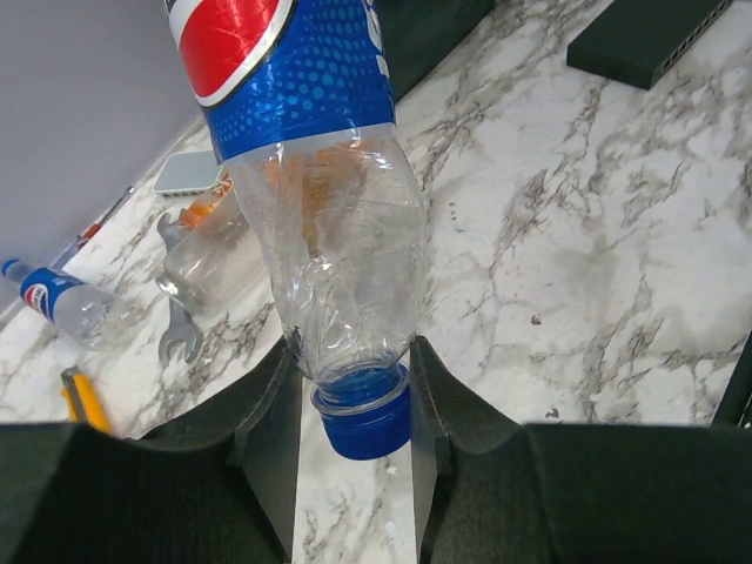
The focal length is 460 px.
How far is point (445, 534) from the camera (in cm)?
6.9
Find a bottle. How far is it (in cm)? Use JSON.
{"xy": [290, 81], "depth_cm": 9.1}
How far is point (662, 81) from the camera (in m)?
0.482
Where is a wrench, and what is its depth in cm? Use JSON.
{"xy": [183, 331], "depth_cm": 48.6}
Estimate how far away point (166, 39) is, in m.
0.630
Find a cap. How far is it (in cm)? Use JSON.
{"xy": [364, 410], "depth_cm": 12.8}
